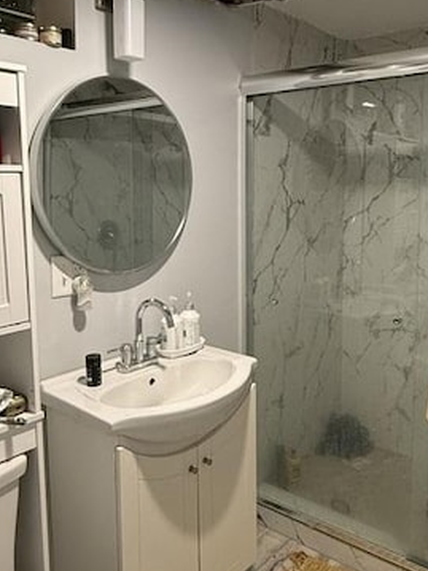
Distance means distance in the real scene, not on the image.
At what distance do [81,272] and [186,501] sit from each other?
30.1 inches

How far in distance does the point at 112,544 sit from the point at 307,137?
5.94 ft

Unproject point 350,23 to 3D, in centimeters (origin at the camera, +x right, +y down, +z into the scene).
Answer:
(67, -128, 254)

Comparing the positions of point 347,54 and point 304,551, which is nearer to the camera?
point 304,551

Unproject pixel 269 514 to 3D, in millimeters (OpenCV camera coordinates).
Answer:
(256, 1000, 2495)

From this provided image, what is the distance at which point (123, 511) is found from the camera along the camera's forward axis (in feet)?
4.84

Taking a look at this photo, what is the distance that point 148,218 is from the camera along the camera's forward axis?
1968 mm

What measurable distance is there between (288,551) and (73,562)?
0.97m

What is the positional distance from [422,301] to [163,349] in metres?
1.10

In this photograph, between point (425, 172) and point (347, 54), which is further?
point (347, 54)

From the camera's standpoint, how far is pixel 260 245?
248cm

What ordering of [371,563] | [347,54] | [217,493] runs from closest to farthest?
[217,493] < [371,563] < [347,54]

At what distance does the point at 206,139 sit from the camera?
216cm

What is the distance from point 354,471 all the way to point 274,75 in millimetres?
1776

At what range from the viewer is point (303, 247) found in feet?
8.44

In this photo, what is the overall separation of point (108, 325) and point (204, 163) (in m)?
0.76

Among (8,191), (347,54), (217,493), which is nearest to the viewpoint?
(8,191)

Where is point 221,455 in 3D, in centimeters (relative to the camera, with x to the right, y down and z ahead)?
(3, 53, 176)

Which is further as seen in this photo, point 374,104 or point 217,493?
point 374,104

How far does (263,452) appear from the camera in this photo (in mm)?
2608

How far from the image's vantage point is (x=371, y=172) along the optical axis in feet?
8.07

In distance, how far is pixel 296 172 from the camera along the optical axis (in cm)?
250

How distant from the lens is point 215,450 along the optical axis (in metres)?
1.73
